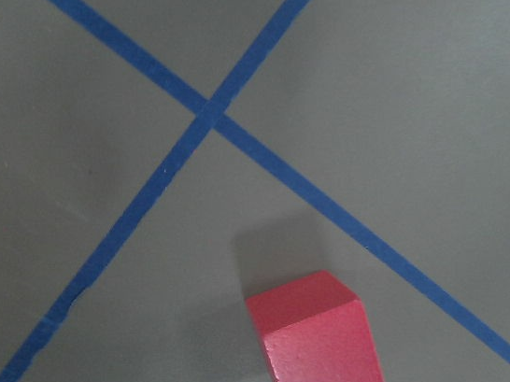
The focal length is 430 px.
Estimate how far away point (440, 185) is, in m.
0.256
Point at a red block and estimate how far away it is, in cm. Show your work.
Position in the image: (309, 320)
Opposite edges: (267, 362), (367, 324)
Apparent size = √((367 − 267)² + (362 − 324)²) = 107 px
Actual size ≈ 5.1 cm
Distance = focal length × actual size / apparent size = 430 × 5.1 / 107 = 20.5 cm
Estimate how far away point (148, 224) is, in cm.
22.9
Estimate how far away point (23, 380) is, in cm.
23.0
